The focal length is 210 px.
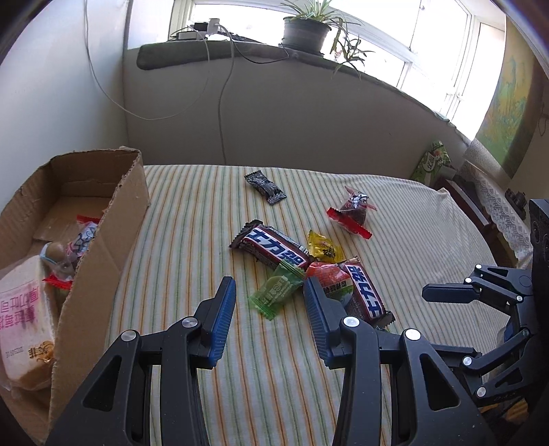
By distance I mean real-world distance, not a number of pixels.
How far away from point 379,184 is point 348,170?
0.466 m

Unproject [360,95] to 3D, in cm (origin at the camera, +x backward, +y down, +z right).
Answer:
(-53.8, -42.6, 29.0)

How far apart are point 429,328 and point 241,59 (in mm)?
650

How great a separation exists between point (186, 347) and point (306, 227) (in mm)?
183

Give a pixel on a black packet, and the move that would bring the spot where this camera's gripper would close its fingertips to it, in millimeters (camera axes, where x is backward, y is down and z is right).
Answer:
[265, 188], offset (-115, -81, -6)

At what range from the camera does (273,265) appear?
0.579 feet

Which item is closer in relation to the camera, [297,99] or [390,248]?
[390,248]

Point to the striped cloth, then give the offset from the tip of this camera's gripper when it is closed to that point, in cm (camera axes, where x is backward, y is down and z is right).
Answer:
(240, 360), offset (0.5, 5.7, -2.1)

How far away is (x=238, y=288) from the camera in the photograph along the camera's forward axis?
165 mm

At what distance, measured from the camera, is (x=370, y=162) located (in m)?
0.748

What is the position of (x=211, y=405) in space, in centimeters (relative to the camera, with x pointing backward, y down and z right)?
(-9.7, 11.5, -3.8)

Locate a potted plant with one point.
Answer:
(305, 31)

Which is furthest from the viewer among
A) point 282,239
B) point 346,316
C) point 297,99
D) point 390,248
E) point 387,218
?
point 297,99

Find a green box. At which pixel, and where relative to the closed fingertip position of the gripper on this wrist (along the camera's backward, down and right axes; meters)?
(430, 161), offset (-0.596, -0.341, 0.733)

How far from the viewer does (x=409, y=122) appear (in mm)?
628

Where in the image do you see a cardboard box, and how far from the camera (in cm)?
[102,240], 10.9 cm

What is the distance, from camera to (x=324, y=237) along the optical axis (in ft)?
0.647

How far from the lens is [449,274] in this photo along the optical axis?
0.214 meters

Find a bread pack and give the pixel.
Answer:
(24, 325)

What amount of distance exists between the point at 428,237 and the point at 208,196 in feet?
1.053

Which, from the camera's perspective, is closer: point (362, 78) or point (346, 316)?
point (346, 316)

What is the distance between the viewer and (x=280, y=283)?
16.2 cm

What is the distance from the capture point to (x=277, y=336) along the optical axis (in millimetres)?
144
